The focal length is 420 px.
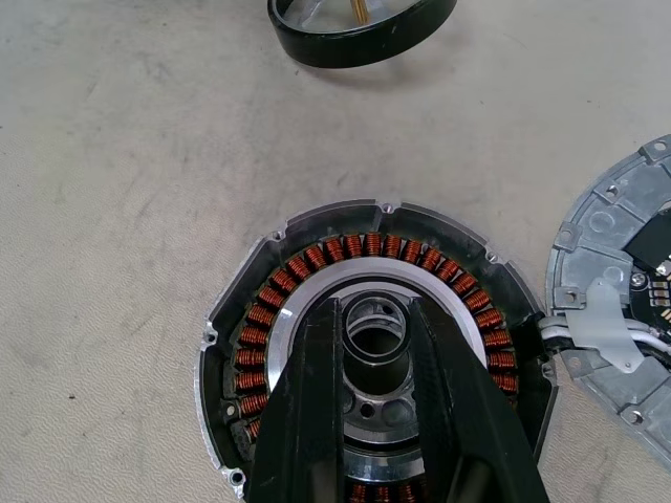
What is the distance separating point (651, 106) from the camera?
7.31 inches

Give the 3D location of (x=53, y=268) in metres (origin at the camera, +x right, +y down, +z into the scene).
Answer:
(-0.095, 0.006, 0.143)

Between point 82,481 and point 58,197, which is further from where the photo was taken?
point 58,197

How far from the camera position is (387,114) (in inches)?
7.06

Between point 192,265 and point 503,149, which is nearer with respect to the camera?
point 192,265

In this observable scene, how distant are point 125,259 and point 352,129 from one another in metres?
0.103

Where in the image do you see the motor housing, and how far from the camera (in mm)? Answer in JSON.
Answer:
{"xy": [262, 346], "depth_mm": 114}

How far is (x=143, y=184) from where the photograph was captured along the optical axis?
16.0 cm

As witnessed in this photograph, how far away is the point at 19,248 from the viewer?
14.6 cm

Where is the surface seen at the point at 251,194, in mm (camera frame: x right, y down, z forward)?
(-29, -22, 159)

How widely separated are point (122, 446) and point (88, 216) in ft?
0.272

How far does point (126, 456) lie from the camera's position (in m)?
0.118

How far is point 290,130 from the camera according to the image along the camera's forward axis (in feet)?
0.571

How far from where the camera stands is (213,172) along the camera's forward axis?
0.163 m

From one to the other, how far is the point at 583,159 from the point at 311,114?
4.56 inches

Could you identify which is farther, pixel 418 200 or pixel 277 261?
pixel 418 200

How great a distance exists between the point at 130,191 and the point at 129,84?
0.059 m

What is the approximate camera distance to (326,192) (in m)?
0.161
